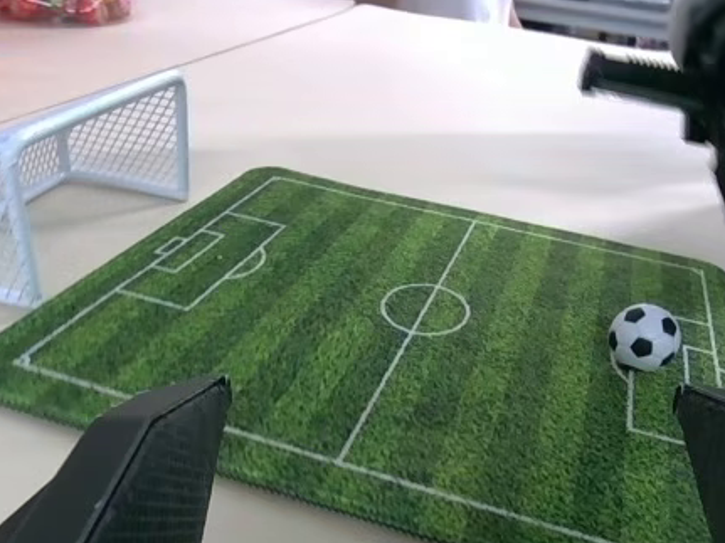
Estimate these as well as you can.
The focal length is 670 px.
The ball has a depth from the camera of 22 cm.
